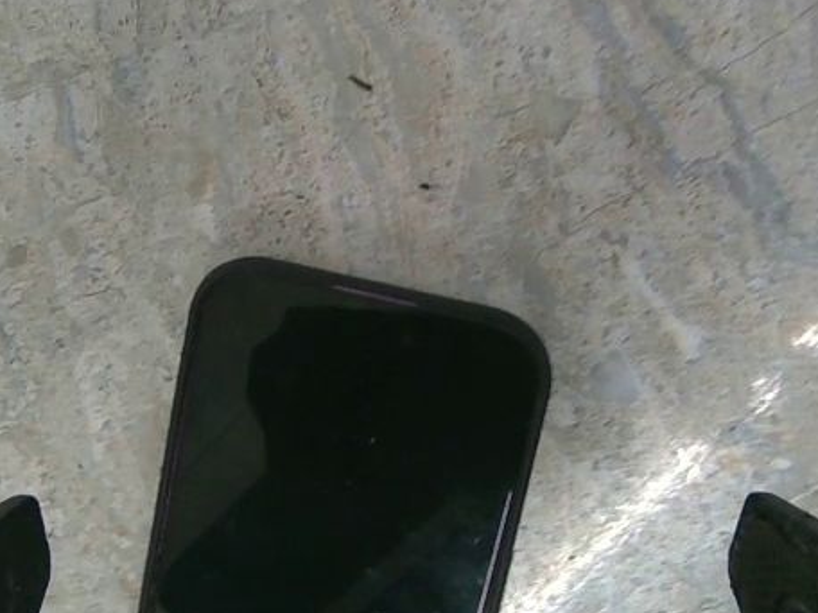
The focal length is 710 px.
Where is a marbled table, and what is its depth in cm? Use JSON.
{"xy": [338, 27], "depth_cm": 14.5}
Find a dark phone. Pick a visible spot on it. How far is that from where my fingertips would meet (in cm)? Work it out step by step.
Where the fingertips would meet: pixel (393, 535), depth ≈ 9.5 cm
Dark phone: pixel (338, 513), depth ≈ 15.0 cm
Ahead = object depth − fingertip depth = 15.0 − 9.5 = 5.5 cm
Right of the fingertips ≈ -1.1 cm
Down from the fingertips ≈ 1.5 cm
Total distance = √(ahead² + right² + down²) = √(5.5² + (-1.1)² + 1.5²) = 5.8 cm
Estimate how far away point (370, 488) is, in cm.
14.8
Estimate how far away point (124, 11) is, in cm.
15.0
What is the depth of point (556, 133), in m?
0.14
